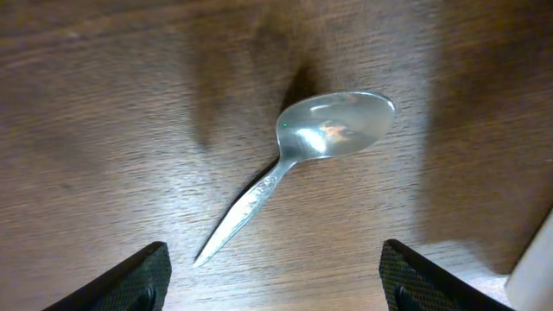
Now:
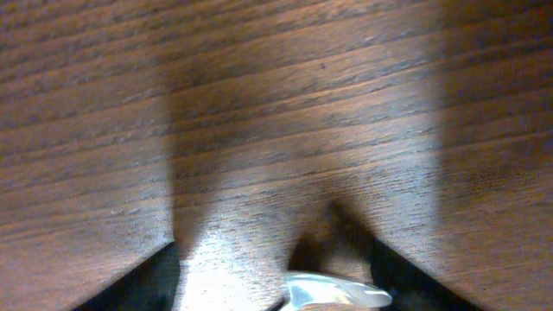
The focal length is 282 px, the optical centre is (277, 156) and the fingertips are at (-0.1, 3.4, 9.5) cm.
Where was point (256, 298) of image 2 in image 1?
[241, 158]
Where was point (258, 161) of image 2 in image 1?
out of view
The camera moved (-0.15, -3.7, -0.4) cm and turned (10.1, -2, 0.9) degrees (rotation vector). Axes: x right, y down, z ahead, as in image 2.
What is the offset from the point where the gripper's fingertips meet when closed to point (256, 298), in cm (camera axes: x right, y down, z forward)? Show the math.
In image 1: (241, 158)
Lens distortion: small
Corrected for the turn = (241, 158) rotated by (-10.1, 2, -0.9) degrees = (251, 209)
Parallax in y = 209 - 298 = -89 px
Pixels from centre = 209 - 156 = 53 px
Depth = (focal length × move down - pixels from centre × move ahead) / parallax = (282 × (-3.7) - 53 × (-0.4)) / (-89) = (-1043.4 - (-21.2)) / (-89) = -1022.2 / (-89) = 11.5 cm
Right of the camera = (x - centre x) × depth / focal length = (256 - 277) × 11.5 / 282 = -0.9 cm
Down from the camera = (y - centre y) × depth / focal length = (298 - 156) × 11.5 / 282 = 5.8 cm
From the fingertips = (right, down, depth) - fingertips = (-0.9, 5.8, 11.5) - (-0.1, 3.4, 9.5) = (-0.8, 2.4, 2.0) cm
Between the fingers? no
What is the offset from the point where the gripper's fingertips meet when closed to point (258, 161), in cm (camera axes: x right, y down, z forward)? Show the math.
In image 1: out of view, so can't triangulate
Depth by eye ≈ 7.9 cm
Right of the camera = (x - centre x) × depth / focal length = (258 - 277) × 7.9 / 282 = -0.5 cm
Down from the camera = (y - centre y) × depth / focal length = (161 - 156) × 7.9 / 282 = 0.1 cm
From the fingertips = (right, down, depth) - fingertips = (-0.5, 0.1, 7.9) - (-0.1, 3.4, 9.5) = (-0.4, -3.3, -1.6) cm
Between the fingers? no
